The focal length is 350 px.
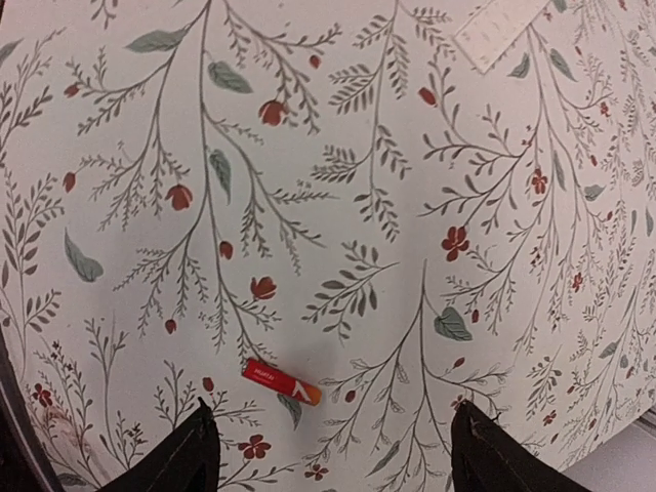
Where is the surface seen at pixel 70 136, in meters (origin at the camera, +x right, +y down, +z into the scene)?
(-0.121, -0.050, 0.127)

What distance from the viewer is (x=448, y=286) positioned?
0.611ft

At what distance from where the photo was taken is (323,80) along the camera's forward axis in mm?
152

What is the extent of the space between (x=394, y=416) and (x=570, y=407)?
0.649ft

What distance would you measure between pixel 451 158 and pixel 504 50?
0.275 feet

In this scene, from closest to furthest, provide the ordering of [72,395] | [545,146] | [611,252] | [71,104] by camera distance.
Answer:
[71,104] < [72,395] < [545,146] < [611,252]

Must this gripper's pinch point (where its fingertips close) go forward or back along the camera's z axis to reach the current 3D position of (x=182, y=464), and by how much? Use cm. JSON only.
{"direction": "back", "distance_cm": 2.5}

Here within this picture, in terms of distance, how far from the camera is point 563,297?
21.5 cm

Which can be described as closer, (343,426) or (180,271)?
(180,271)

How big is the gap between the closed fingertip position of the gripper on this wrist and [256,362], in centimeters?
7.6

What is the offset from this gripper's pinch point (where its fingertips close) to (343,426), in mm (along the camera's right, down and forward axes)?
(7, 55, 93)

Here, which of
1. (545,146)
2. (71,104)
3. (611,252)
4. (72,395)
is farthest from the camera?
(611,252)

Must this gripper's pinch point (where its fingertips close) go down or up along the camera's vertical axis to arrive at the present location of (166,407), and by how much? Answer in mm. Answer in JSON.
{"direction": "down", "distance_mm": 35}

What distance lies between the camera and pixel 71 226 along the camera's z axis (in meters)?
0.134

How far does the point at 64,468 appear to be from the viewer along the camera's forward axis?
0.484 feet

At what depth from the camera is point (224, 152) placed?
0.147m

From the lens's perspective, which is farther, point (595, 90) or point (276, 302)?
point (595, 90)

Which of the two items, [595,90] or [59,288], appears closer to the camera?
[59,288]

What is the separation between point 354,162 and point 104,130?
11.9cm

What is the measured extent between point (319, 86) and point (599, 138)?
21.6cm

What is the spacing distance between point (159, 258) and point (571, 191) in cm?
25.5

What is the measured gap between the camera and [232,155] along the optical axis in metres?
0.148

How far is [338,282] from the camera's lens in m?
0.170

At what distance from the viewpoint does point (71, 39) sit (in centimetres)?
11.7

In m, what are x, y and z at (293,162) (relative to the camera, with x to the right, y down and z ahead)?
(-0.016, -0.037, 0.155)

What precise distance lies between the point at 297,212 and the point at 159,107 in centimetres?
8.1

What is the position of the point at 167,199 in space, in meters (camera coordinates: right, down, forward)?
(-0.072, -0.020, 0.144)
